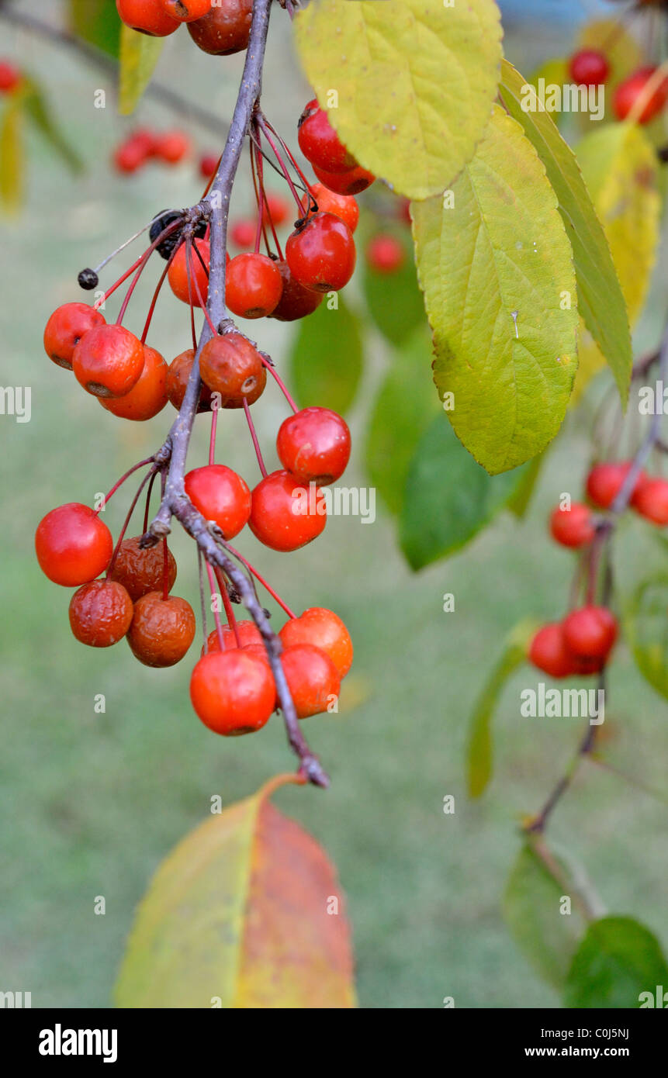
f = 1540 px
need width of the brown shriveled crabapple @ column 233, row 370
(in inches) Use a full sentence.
The brown shriveled crabapple @ column 233, row 370 is approximately 0.4 inches in width.
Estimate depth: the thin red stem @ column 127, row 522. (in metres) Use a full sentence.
The camera sees the thin red stem @ column 127, row 522 at a depth of 0.242 metres.
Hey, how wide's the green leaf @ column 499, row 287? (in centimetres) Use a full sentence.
The estimated width of the green leaf @ column 499, row 287 is 2.3 centimetres.
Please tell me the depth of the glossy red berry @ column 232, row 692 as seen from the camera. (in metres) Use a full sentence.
Measured from the camera, the glossy red berry @ column 232, row 692 is 0.215 metres away.
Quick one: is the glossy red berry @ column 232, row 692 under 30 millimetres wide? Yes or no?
yes
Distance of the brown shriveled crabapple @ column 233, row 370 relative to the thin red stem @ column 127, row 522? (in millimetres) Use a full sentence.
The distance from the thin red stem @ column 127, row 522 to the brown shriveled crabapple @ column 233, row 370 is 33 millimetres.
